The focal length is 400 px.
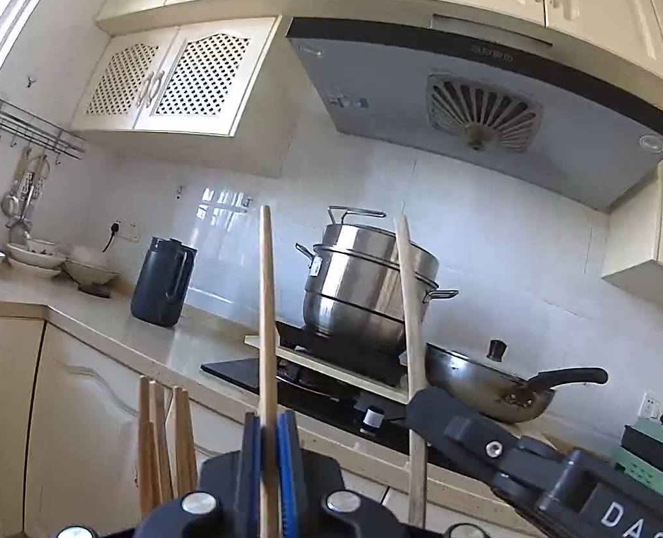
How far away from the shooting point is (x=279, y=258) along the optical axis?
1287 millimetres

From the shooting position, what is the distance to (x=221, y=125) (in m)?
1.025

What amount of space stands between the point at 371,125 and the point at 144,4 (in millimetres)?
907

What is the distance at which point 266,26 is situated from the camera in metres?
1.054

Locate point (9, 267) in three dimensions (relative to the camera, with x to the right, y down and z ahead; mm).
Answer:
(-1040, -42, 998)

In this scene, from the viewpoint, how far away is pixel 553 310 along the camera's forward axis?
41.36 inches

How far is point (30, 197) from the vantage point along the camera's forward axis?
111.9 centimetres

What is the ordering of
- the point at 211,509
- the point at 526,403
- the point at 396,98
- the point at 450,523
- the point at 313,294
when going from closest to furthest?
the point at 211,509 < the point at 450,523 < the point at 526,403 < the point at 313,294 < the point at 396,98

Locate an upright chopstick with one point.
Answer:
[267,305]

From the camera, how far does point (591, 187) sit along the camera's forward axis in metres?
0.966

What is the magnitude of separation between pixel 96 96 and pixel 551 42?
1470 mm

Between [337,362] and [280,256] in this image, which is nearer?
[337,362]

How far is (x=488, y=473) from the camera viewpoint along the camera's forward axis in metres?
0.104

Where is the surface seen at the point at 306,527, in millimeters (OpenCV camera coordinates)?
(-3, 53, 70)

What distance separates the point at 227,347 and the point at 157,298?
0.232m

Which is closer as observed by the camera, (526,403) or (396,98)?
(526,403)

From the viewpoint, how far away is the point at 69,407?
2.321 feet

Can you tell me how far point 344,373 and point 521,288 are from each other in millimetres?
669
